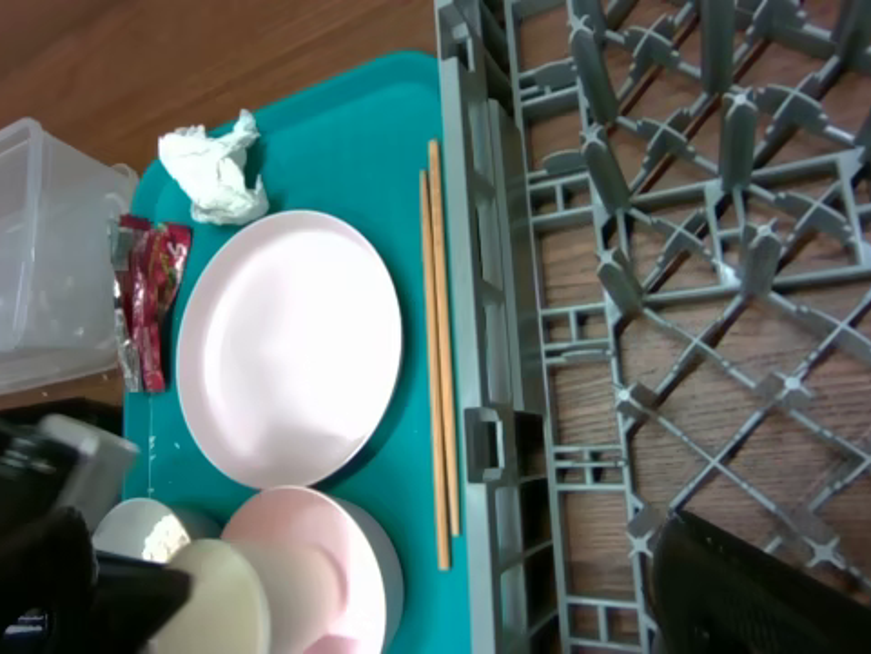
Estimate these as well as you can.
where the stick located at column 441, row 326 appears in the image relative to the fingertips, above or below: Above
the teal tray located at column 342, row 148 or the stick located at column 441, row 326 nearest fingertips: The stick
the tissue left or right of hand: Left
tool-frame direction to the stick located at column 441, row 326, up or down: Down
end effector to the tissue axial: 36.8 centimeters
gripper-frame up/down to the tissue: 0.2 centimeters up
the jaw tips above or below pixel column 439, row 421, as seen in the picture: Below
